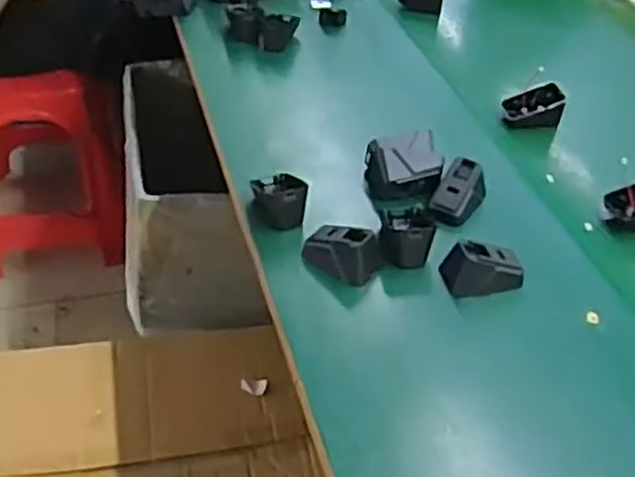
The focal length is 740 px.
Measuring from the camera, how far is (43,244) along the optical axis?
1.637 metres

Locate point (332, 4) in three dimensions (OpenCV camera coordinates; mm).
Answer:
(21, -336, 1061)

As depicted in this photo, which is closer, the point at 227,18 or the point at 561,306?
the point at 561,306

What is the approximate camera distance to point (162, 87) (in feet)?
3.994

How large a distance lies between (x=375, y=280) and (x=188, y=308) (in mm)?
477

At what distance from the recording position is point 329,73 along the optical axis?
1024 millimetres

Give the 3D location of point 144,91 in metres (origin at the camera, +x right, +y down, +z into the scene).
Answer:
(-0.286, -0.243, 1.214)

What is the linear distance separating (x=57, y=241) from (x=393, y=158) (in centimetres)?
112.8

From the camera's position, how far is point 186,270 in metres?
1.030

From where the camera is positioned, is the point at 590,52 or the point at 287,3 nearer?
the point at 287,3

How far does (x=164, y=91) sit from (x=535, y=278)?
2.517ft

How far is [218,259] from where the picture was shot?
1.017 meters

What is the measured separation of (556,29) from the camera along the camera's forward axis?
4.428ft

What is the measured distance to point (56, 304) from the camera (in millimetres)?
1635

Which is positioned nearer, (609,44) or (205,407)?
(205,407)

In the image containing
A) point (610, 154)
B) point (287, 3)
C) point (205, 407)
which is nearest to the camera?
point (205, 407)

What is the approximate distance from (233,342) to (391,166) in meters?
0.414

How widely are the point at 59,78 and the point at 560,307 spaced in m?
1.110

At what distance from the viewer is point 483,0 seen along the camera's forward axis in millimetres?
1445

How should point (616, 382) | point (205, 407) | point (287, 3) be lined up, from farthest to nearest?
point (287, 3) → point (205, 407) → point (616, 382)

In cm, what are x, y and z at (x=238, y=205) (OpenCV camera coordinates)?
(-7.9, -3.3, 74.1)

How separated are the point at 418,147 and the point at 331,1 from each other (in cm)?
42.5

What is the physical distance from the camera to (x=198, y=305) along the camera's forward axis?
1071 mm
